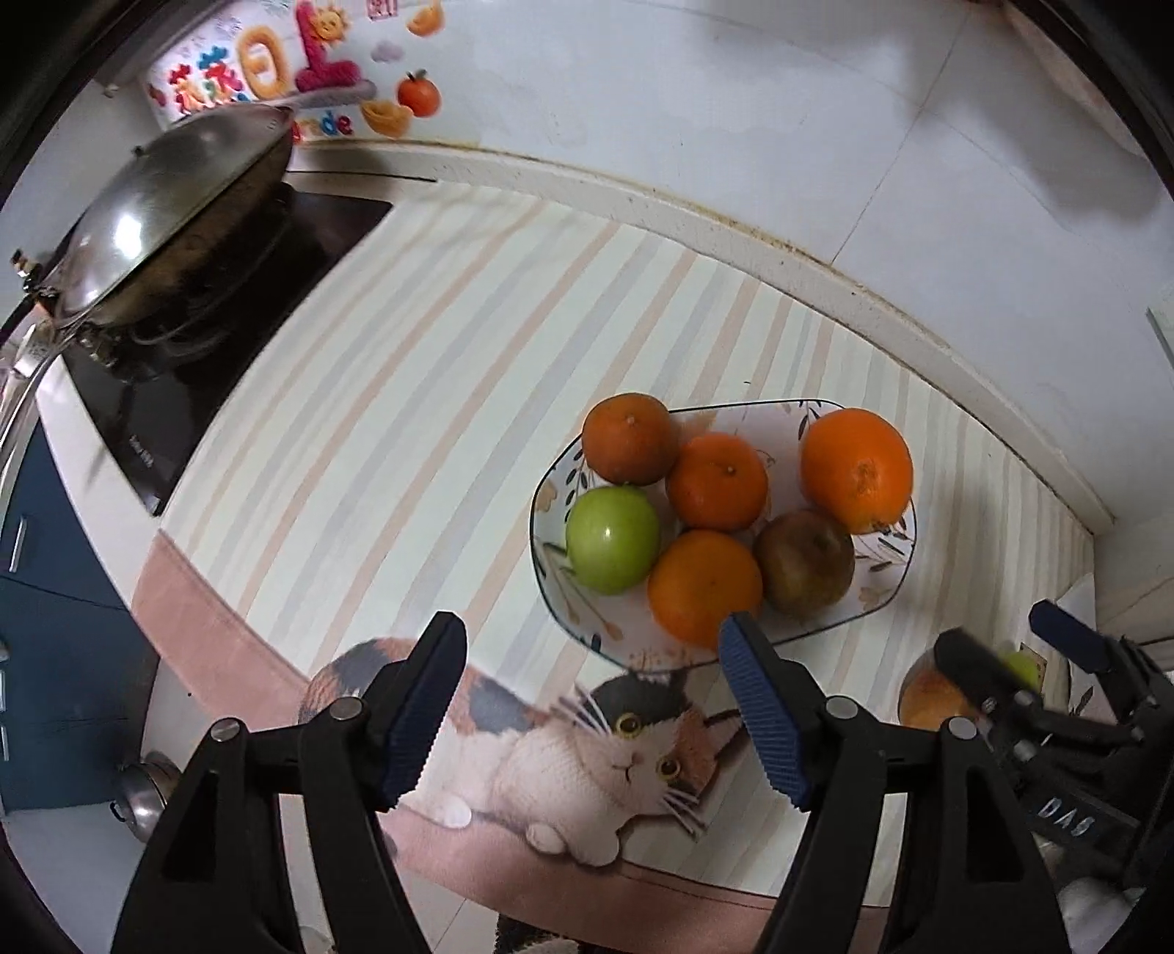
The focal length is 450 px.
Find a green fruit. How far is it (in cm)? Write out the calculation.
Position in the image: (613, 528)
Endpoints: (613, 486), (613, 594)
Span in pixels = 594 - 486 = 108 px
Real span ≈ 5.8 cm
Distance = focal length · real span / span in pixels = 450 · 5.8 / 108 = 24.2 cm
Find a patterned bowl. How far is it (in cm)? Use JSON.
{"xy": [617, 627], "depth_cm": 25.6}
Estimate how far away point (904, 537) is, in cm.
27.4
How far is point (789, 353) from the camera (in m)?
0.345
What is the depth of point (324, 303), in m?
0.339
